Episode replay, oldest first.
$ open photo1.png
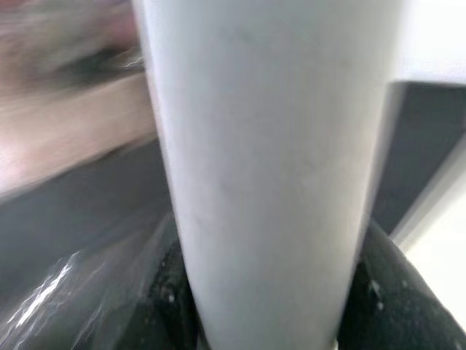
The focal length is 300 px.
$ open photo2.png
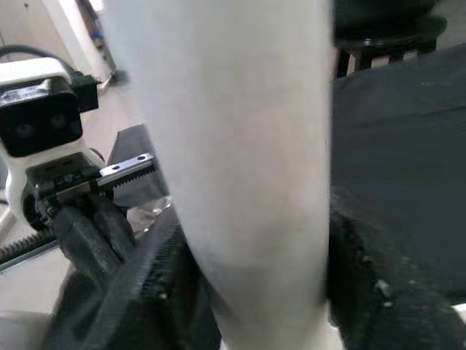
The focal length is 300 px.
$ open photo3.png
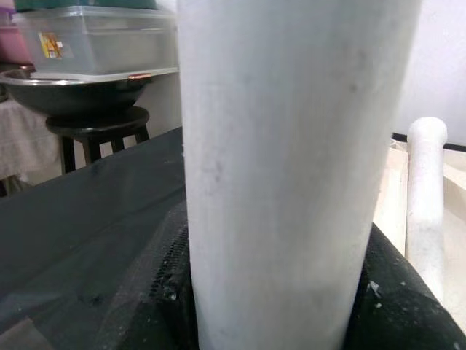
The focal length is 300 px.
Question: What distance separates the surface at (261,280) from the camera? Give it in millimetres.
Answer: Maybe 54mm.

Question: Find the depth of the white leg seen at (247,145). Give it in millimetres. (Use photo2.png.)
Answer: Roughly 52mm.

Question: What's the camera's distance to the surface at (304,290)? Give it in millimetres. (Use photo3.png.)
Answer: It's 54mm away.

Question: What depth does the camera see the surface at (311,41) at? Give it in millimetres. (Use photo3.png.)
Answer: About 48mm from the camera.

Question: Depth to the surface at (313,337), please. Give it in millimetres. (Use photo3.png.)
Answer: 57mm or so.

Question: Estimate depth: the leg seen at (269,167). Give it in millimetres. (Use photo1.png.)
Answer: I'd say 52mm.

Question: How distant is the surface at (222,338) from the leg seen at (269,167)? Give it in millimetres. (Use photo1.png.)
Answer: I get 39mm.

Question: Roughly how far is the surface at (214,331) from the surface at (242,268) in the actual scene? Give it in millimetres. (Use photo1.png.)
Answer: Estimated: 19mm.

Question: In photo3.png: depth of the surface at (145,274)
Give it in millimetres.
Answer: The surface at (145,274) sits about 61mm away.

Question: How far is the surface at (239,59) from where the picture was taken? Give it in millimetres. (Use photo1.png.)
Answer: I'd say 47mm.

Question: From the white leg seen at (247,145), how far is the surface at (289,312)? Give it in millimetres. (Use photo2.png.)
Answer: I'd say 43mm.

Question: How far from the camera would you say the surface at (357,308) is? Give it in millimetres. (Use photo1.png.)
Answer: Around 61mm.

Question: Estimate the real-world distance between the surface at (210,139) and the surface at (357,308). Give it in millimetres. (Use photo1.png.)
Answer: ~46mm

